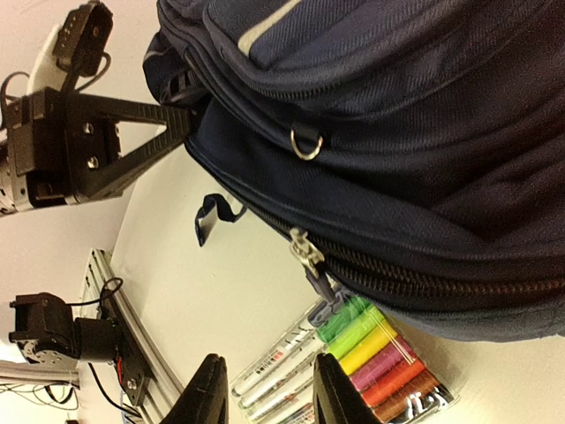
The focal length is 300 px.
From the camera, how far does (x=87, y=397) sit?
0.45 meters

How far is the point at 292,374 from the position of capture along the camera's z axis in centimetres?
18.9

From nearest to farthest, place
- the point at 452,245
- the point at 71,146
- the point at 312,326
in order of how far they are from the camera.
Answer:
the point at 452,245
the point at 71,146
the point at 312,326

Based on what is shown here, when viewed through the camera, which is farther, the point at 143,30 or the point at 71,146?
the point at 143,30

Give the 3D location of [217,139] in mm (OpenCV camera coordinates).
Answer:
(-30, -37, 150)

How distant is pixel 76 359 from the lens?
0.29 m

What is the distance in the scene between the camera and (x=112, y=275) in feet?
1.53

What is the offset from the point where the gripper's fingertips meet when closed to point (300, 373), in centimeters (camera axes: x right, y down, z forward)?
(1.4, 5.7, 9.2)

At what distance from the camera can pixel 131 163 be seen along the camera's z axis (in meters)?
0.16

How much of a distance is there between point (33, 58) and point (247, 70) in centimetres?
45.2

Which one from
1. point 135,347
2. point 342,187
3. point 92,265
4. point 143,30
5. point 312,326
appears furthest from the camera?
point 92,265

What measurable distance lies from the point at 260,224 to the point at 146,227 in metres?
0.23

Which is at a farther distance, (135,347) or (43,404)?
(43,404)

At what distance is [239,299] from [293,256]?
0.07 meters

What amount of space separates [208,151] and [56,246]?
0.49m

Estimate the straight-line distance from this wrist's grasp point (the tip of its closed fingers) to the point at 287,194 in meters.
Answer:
0.06

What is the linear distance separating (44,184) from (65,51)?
3.53 inches

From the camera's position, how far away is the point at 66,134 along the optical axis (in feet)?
0.48

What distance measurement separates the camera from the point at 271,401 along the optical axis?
0.20m

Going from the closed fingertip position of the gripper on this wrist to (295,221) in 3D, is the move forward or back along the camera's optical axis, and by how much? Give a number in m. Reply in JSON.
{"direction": "forward", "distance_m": 0.025}

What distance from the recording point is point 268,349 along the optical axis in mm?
207

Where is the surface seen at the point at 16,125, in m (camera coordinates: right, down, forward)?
(-0.142, -0.047, 0.119)

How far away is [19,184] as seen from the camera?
12.3 centimetres

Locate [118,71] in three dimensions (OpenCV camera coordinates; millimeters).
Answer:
(-260, -234, 420)

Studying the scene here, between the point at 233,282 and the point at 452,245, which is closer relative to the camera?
the point at 452,245

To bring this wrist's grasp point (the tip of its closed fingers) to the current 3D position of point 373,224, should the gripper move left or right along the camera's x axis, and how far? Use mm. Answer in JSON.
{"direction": "right", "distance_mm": 31}

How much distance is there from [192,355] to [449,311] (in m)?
0.27
